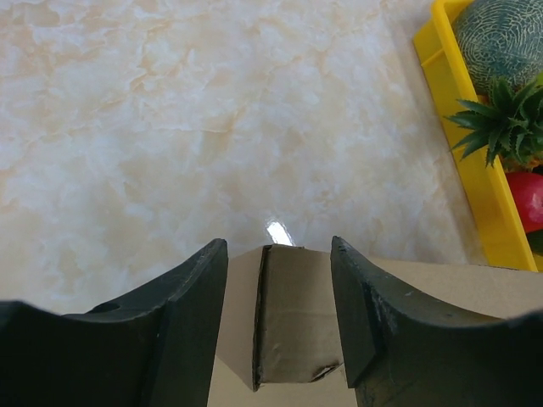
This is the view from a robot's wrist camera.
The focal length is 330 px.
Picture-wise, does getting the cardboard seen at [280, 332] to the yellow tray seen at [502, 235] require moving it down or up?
up

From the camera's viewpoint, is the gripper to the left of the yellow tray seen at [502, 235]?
yes

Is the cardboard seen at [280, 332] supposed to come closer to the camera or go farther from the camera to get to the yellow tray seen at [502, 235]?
farther

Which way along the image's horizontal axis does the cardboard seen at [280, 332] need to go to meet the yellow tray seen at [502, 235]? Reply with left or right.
right

